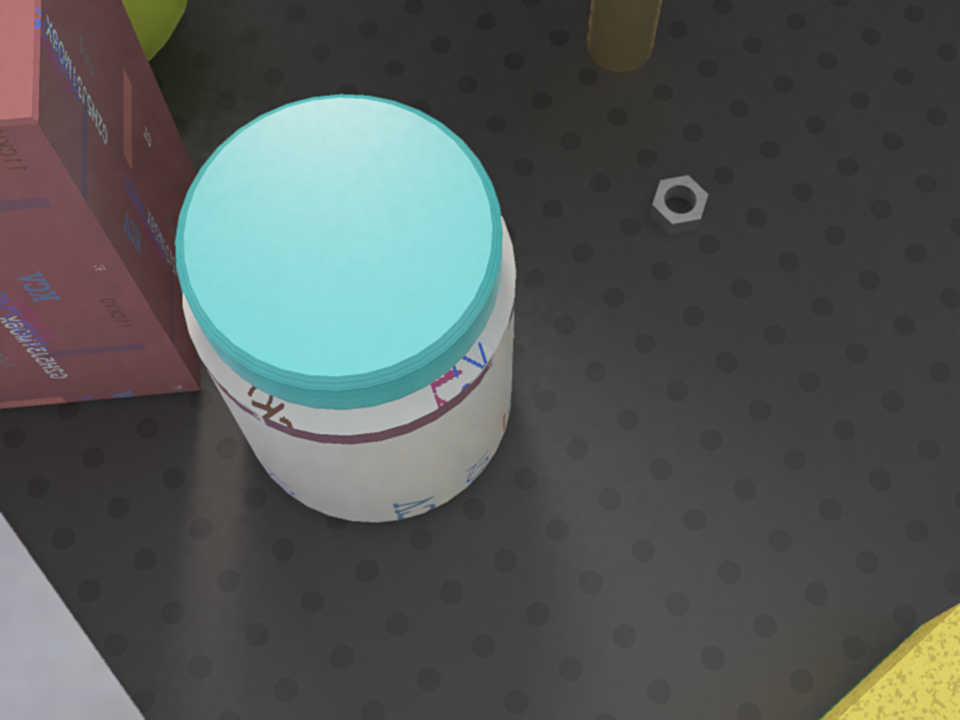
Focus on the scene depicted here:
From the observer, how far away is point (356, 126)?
0.26m

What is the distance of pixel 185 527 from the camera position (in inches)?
12.85

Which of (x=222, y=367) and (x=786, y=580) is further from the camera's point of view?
(x=786, y=580)

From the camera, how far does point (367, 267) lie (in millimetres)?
247

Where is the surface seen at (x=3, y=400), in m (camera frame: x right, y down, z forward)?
(-0.117, 0.010, 0.330)

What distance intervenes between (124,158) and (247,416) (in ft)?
0.19

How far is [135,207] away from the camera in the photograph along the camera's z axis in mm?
281

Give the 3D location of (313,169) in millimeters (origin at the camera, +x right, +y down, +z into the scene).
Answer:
(-31, -36, 254)

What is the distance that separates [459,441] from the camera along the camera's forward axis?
287 mm

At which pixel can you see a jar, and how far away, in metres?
(353, 302), 0.244 metres

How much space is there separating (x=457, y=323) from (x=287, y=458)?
60 millimetres

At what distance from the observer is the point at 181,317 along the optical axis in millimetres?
320

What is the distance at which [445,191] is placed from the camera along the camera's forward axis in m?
0.25

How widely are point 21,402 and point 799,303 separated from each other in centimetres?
19.7

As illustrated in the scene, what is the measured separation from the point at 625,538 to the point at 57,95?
168 millimetres

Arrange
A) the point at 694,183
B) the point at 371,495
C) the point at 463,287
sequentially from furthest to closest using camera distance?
the point at 694,183
the point at 371,495
the point at 463,287

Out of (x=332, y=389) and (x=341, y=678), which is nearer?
(x=332, y=389)

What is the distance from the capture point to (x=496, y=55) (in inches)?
14.68
